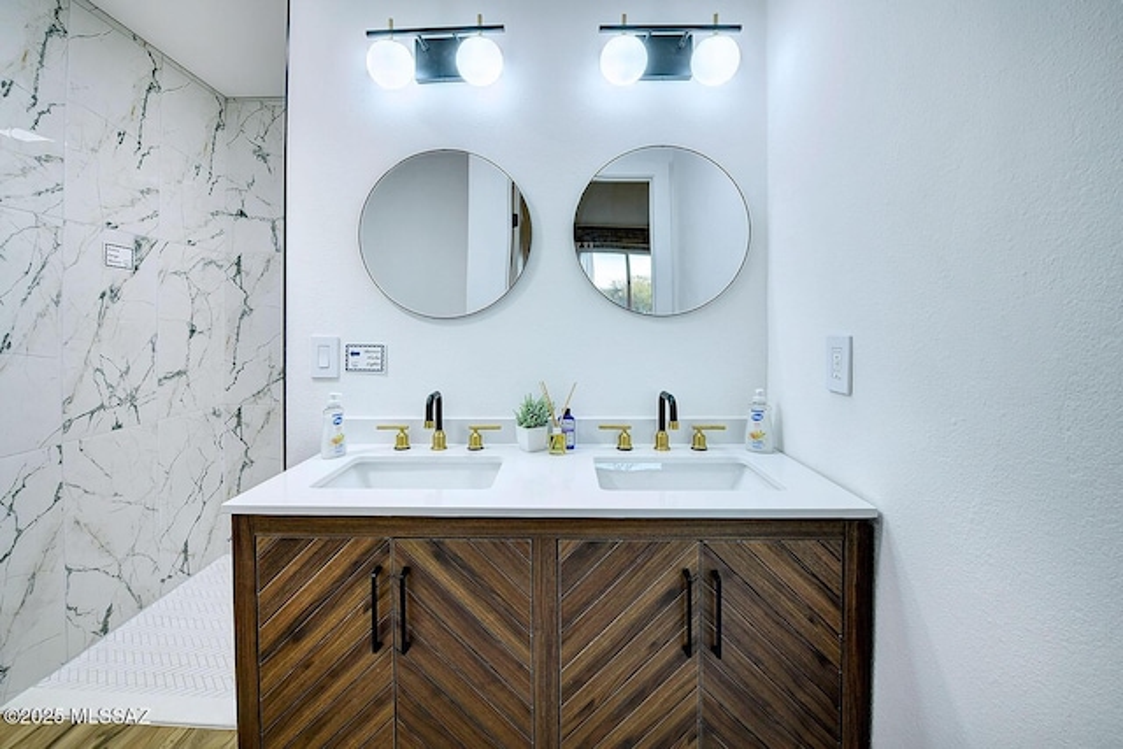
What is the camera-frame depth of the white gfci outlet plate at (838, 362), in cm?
125.0
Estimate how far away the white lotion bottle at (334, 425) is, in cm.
158.7
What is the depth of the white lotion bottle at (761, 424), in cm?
161.7
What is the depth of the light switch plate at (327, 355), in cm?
172.8
